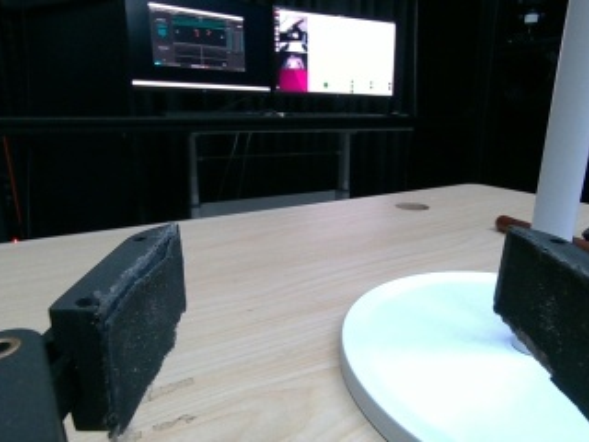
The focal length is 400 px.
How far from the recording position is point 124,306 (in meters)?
0.07

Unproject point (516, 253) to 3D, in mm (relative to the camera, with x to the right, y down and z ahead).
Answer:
(53, 8, 93)

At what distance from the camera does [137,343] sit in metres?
0.07

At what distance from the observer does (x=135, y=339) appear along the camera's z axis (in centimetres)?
7.4

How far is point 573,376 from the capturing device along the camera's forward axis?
0.08 meters

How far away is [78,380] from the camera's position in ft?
0.21

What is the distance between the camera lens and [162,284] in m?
0.09

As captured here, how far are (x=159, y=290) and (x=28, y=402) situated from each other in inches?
1.41

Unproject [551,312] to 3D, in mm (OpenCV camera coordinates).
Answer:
(54, 19, 82)

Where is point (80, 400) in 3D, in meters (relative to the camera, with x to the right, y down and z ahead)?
(-0.035, 0.030, 0.067)

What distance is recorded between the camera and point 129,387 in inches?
2.84

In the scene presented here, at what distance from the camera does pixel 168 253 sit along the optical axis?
8.9 cm

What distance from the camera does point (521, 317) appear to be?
0.299ft
